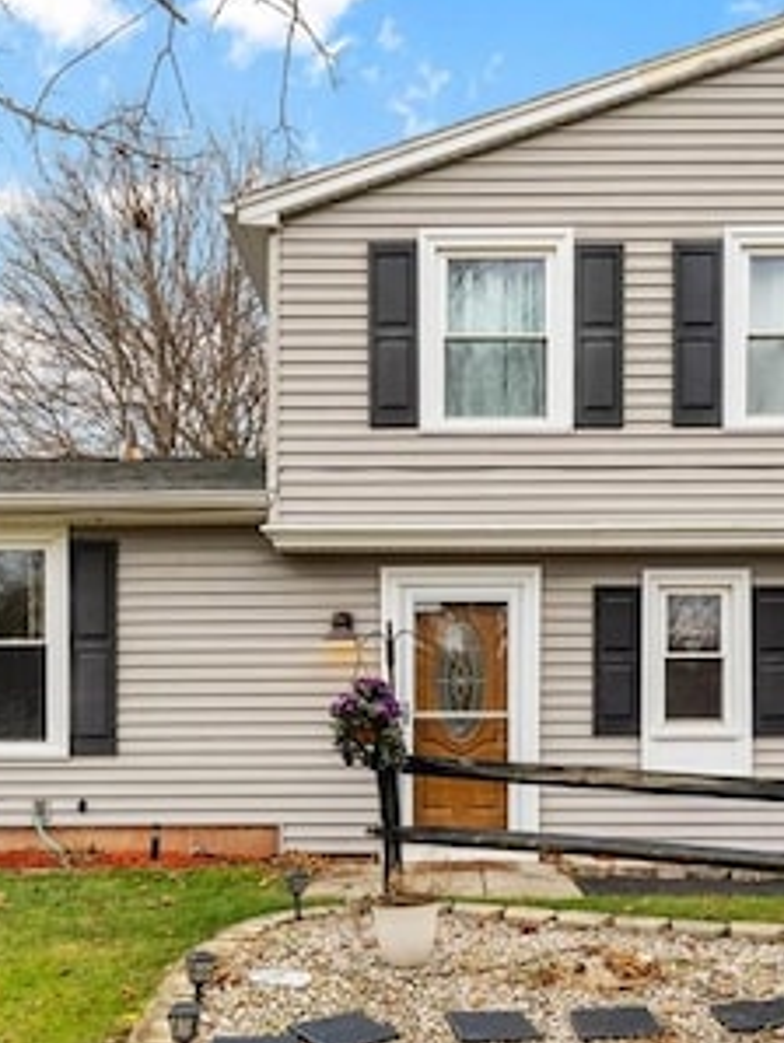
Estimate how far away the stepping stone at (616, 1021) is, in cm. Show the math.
Opposite edges: (570, 1025), (659, 1021)
Real size ~ 34.4 cm
Size in the image = sqrt((659 - 570)**2 + (1025 - 1021)**2) = 89 px
Focal length ~ 1140 px
Depth = focal length * real size / size in the image = 1140 * 34.4 / 89 = 440.6 cm
